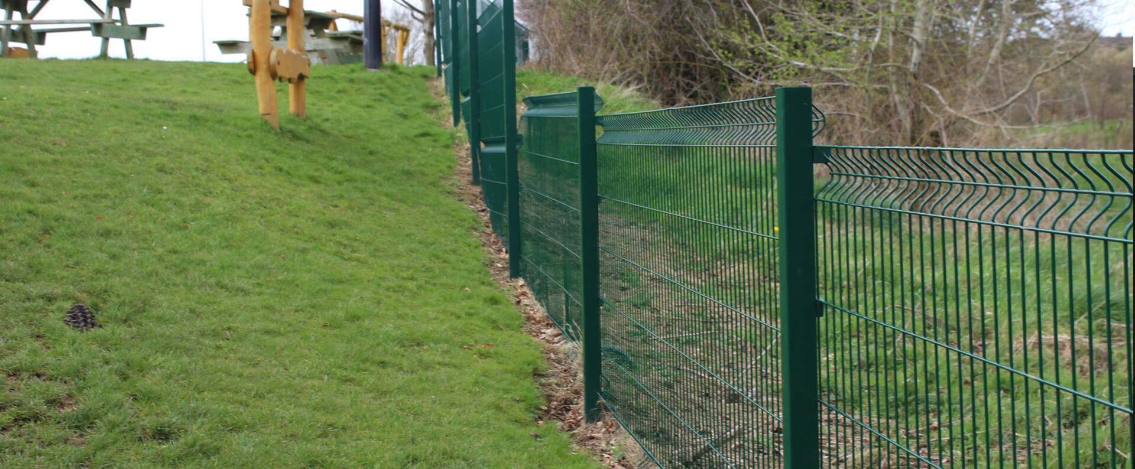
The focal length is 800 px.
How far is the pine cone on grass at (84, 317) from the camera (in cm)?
421.1
